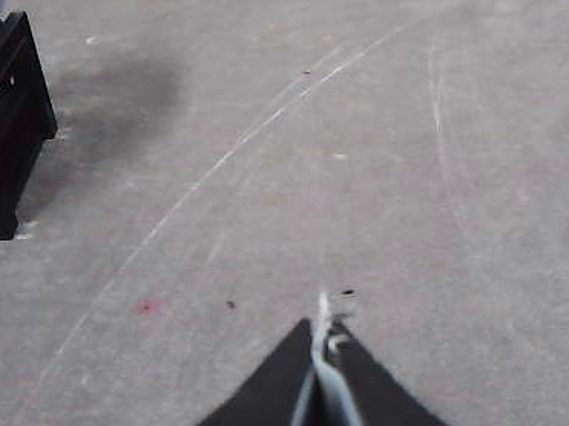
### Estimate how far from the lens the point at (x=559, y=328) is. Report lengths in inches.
The point at (x=559, y=328) has a depth from the camera of 11.2 inches.

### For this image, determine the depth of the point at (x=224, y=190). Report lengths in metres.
The point at (x=224, y=190) lies at roughly 0.383 metres from the camera.

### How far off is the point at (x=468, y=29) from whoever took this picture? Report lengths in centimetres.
The range from the camera to the point at (x=468, y=29) is 56.2 centimetres.

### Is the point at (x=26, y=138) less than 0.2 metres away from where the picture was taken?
No.

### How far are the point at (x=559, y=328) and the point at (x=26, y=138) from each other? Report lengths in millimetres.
The point at (x=26, y=138) lies at a distance from the point at (x=559, y=328) of about 301 millimetres.

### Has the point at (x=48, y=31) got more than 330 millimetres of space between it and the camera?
Yes.

